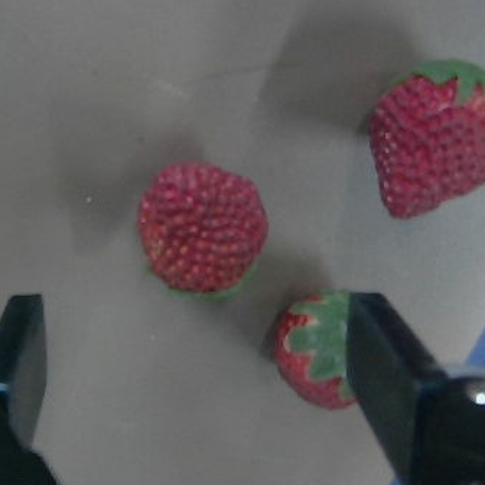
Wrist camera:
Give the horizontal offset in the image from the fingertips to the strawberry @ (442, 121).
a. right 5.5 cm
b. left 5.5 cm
a
